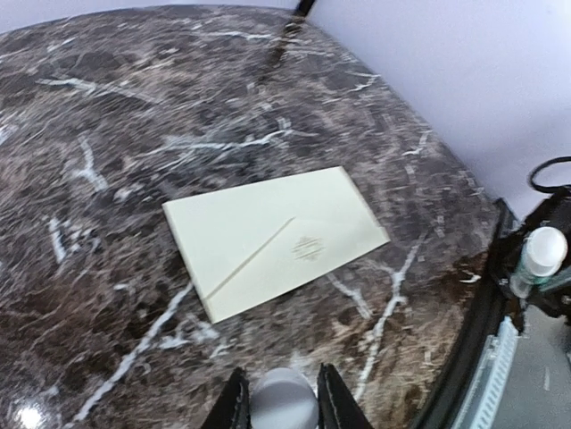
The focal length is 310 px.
Can you tell whether the envelope seen at (x=256, y=240) is broader than 10 inches?
Answer:
nope
